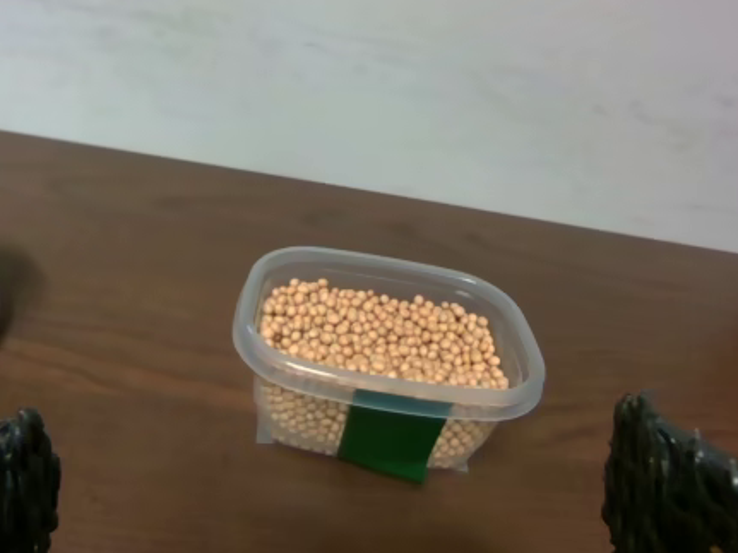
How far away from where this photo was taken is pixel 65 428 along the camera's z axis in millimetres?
279

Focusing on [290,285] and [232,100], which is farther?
[232,100]

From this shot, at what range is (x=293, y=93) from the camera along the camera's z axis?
0.564m

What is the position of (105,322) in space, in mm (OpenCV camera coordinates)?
(-174, 30, 352)

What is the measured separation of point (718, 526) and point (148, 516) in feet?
0.803

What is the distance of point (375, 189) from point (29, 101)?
0.378 m

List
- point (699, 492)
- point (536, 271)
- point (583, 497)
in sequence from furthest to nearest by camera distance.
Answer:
1. point (536, 271)
2. point (583, 497)
3. point (699, 492)

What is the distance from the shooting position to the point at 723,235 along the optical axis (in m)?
0.688

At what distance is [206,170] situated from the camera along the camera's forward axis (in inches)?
22.89

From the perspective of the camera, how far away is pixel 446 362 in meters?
0.312

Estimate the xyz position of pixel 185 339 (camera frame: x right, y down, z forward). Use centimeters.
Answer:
(-12.0, 4.1, 35.5)

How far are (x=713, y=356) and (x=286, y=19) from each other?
478 millimetres

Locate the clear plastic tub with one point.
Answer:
(254, 350)

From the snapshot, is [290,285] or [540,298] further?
[540,298]

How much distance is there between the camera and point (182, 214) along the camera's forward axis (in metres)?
0.493

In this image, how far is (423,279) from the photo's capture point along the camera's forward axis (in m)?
0.349

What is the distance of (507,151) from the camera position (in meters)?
0.614

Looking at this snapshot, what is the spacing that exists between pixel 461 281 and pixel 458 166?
0.300m
